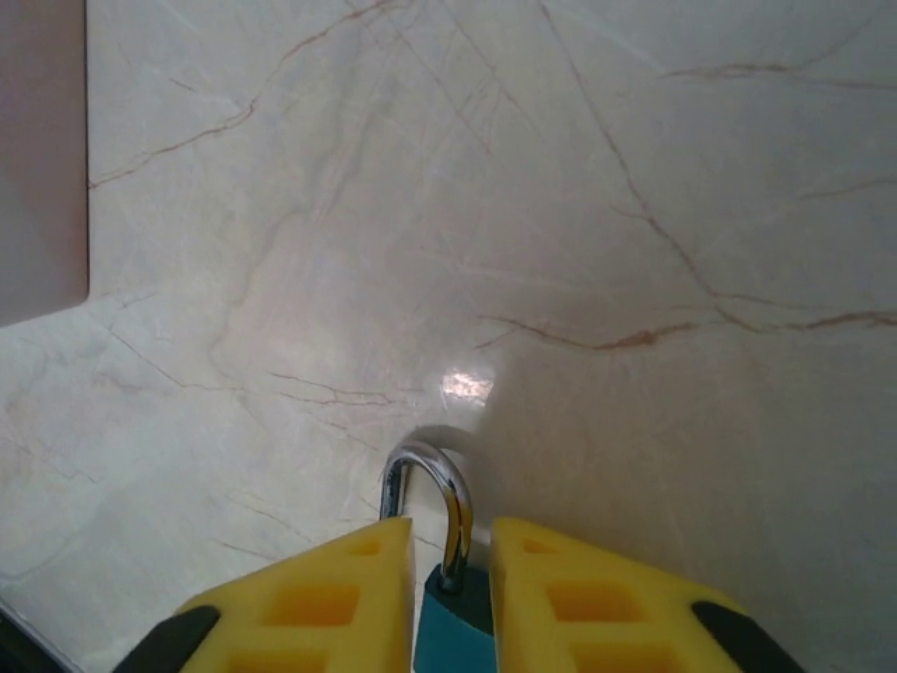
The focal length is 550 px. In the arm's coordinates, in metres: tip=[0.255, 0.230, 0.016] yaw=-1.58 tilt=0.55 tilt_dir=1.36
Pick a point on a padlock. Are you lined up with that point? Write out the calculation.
Padlock: pixel (456, 617)
Going straight down, the gripper lands at: (452, 543)
Error right in the picture ≈ 0.004 m
Error up in the picture ≈ -0.010 m
Picture right, in the arm's axes = (cos(yaw), sin(yaw)) = (cos(-1.58), sin(-1.58)) = (-0.009, -1.000)
Picture up, in the arm's axes = (-sin(yaw), cos(yaw)) = (1.000, -0.009)
Move = error right × picture right + error up × picture up = 0.004 × (-0.009, -1.000) + (-0.010) × (1.000, -0.009) = (-0.010, -0.004) m
New position = tip + move = (0.255, 0.230) + (-0.010, -0.004) = (0.245, 0.226) m
Length of the move = √((-0.010)² + (-0.004)²) = 0.011 m
Lined up (within 0.02 m)? 0.011 < 0.02, so yes
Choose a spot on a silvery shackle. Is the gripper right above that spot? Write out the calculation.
Silvery shackle: pixel (428, 491)
Going straight down, the gripper lands at: (452, 543)
Error right in the picture ≈ -0.009 m
Error up in the picture ≈ 0.003 m
Picture right, in the arm's axes = (cos(yaw), sin(yaw)) = (cos(-1.58), sin(-1.58)) = (-0.009, -1.000)
Picture up, in the arm's axes = (-sin(yaw), cos(yaw)) = (1.000, -0.009)
Move = error right × picture right + error up × picture up = -0.009 × (-0.009, -1.000) + 0.003 × (1.000, -0.009) = (0.003, 0.009) m
New position = tip + move = (0.255, 0.230) + (0.003, 0.009) = (0.258, 0.239) m
Length of the move = √(0.003² + 0.009²) = 0.009 m
Lined up (within 0.02 m)? 0.009 < 0.02, so yes
